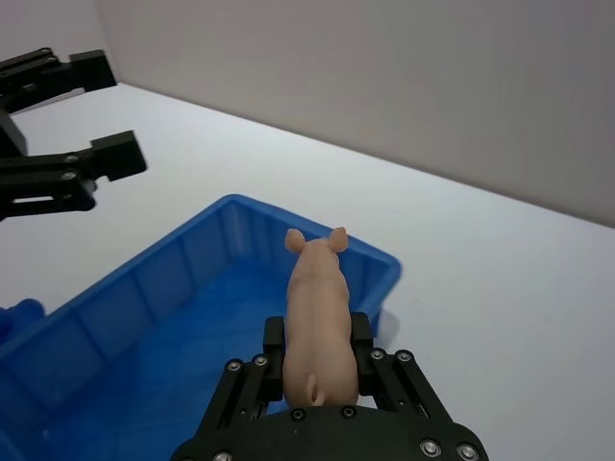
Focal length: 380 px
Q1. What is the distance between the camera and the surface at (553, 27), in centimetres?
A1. Roughly 36.4 cm

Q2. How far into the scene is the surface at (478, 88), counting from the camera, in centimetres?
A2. Roughly 43.2 cm

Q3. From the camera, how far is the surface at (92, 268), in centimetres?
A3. Roughly 39.0 cm

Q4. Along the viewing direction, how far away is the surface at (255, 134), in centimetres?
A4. Roughly 61.2 cm

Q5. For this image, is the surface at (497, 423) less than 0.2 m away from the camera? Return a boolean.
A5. False

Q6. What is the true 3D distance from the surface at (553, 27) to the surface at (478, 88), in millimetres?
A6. Roughly 87 mm

